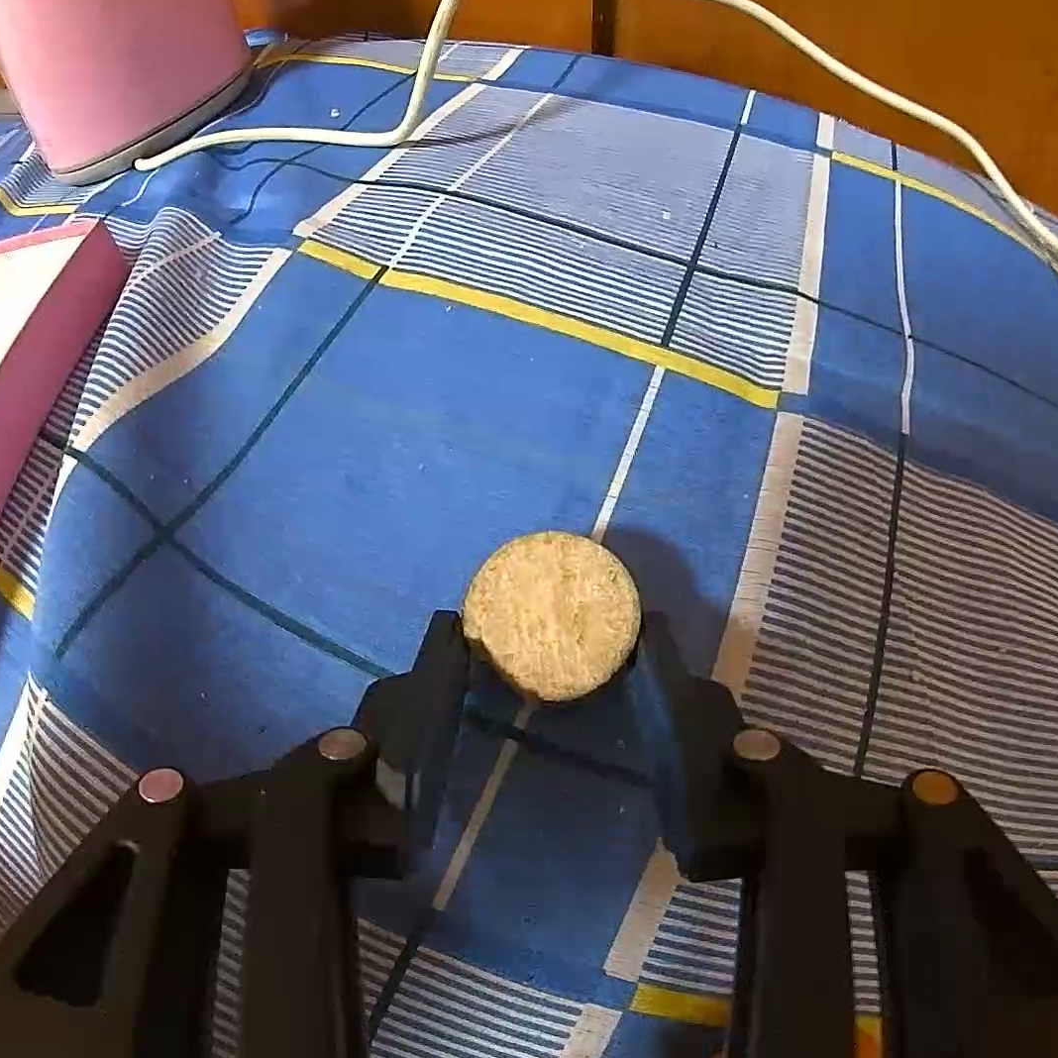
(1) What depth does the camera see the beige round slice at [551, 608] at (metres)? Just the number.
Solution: 0.111
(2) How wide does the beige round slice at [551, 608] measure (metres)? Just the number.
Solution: 0.032
